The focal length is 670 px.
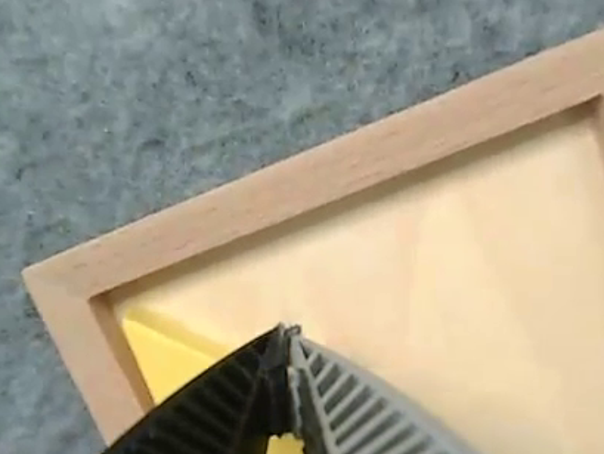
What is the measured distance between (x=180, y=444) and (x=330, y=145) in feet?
0.188

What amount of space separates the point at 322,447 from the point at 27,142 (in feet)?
0.274

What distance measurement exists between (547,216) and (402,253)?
2.9cm

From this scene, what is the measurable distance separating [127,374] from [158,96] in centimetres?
5.5

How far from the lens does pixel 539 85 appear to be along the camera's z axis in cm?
11.6

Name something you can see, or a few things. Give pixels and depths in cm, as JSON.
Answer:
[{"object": "tray", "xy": [341, 163], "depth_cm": 12.2}]

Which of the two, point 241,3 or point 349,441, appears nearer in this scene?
point 349,441

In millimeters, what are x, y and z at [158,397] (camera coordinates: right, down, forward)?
(-29, 34, 135)

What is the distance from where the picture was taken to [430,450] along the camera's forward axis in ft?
0.297

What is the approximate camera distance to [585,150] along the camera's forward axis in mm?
125

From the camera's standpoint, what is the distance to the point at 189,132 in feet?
0.432

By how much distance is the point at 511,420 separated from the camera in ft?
0.446

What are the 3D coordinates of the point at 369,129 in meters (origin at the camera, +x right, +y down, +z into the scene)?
(0.012, -0.018, 0.120)

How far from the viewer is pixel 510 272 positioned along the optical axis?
5.12 inches

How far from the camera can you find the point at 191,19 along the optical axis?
128mm

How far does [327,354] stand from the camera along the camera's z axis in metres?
0.119

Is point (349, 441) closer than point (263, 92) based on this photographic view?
Yes
